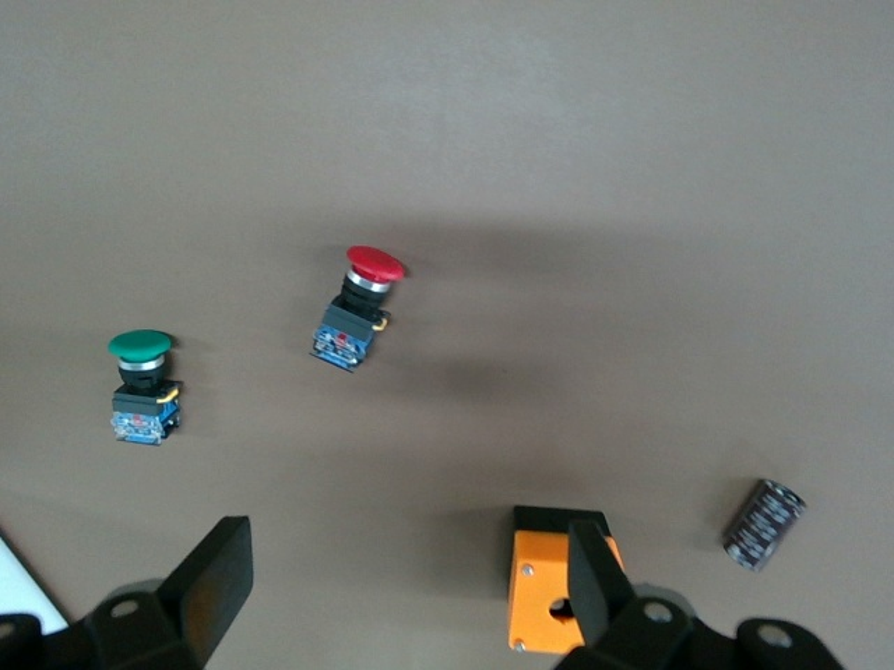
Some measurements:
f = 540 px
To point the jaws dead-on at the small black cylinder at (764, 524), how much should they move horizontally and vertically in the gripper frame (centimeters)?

23.9 cm to the right; 10.0 cm down

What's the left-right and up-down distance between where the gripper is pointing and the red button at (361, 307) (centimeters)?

4.6 cm to the left; 5.6 cm up

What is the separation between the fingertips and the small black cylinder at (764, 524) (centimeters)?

approx. 33.4 cm

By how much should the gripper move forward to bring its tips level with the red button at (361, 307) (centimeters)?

approx. 19.9 cm

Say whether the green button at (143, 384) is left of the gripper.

yes

